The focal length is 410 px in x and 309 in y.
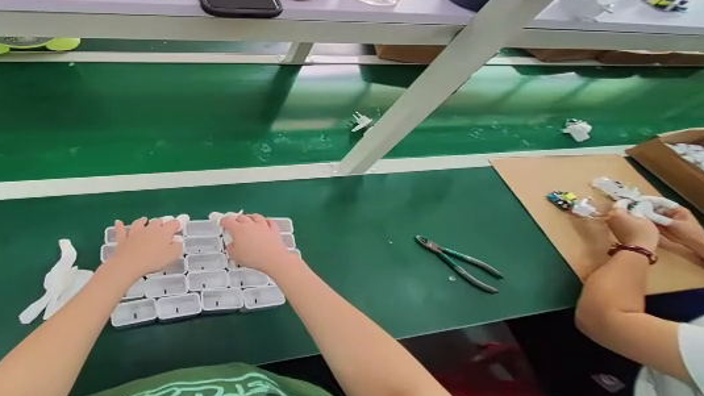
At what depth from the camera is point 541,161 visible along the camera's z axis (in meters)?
1.09

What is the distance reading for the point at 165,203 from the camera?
66.3 cm

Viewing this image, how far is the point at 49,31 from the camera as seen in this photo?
2.268 feet

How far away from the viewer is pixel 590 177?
3.715ft

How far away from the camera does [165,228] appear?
0.55 m

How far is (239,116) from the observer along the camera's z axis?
2.832 ft

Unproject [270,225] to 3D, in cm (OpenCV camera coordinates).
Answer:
(-12.4, 5.6, 63.9)

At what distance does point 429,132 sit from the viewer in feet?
3.51

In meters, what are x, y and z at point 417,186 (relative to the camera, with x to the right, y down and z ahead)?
(0.124, -0.038, 0.922)

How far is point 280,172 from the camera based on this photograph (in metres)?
0.81

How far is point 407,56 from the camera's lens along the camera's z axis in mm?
1157

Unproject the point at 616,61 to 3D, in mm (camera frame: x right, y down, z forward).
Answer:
(875, -631, 1585)
